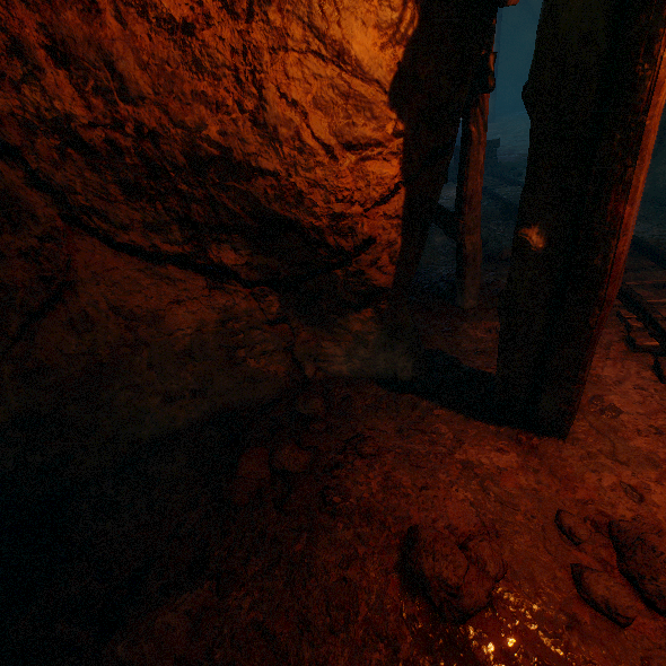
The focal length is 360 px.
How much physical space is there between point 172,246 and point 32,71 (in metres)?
1.06

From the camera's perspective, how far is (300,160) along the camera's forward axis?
202 centimetres

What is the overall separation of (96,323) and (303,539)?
2042 mm

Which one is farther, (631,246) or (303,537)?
(631,246)

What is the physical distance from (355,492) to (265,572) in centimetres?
69

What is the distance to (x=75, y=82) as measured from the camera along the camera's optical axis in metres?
1.76

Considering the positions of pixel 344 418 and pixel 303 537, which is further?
pixel 344 418

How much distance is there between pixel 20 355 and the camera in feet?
8.02

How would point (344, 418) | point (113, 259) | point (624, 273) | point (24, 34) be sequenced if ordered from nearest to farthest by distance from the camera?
point (24, 34) → point (113, 259) → point (344, 418) → point (624, 273)

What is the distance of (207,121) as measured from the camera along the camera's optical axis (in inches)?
75.3

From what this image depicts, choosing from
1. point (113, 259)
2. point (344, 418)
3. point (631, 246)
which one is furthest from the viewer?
point (631, 246)

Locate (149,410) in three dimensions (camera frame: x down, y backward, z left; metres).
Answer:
(0.63, -2.90, 1.49)

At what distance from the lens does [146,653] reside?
6.23 feet

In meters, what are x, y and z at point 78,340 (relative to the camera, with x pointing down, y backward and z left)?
(0.05, -2.55, 1.83)

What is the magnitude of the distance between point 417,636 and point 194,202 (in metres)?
2.63

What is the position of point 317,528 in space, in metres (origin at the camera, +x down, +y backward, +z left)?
(1.19, -2.19, 0.10)

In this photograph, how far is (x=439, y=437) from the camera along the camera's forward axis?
2.80m

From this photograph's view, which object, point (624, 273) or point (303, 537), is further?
point (624, 273)

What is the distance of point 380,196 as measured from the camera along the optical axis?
2.30 meters

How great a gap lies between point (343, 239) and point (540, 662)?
7.79 ft

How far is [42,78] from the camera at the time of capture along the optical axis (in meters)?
1.73

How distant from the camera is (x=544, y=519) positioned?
2.18 metres

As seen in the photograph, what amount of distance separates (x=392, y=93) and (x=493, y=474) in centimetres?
244
